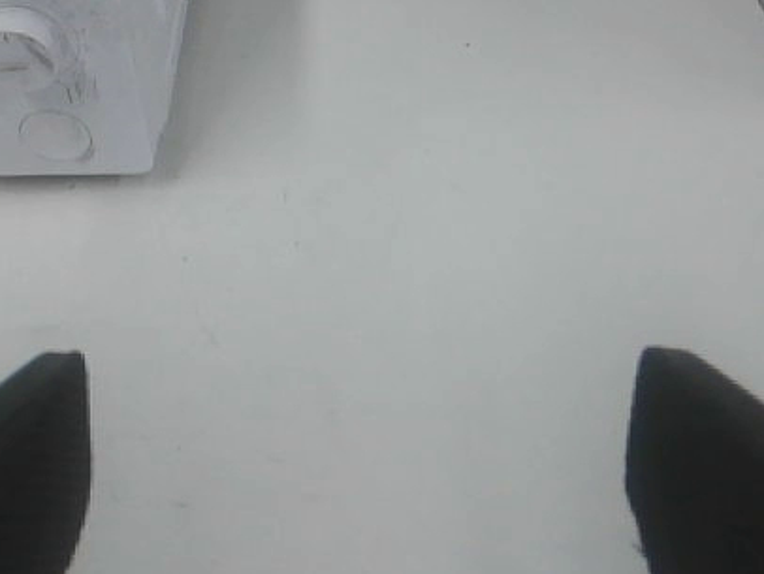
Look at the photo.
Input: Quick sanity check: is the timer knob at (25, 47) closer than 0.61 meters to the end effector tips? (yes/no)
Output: Yes
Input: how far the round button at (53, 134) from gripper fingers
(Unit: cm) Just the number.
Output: 40.5
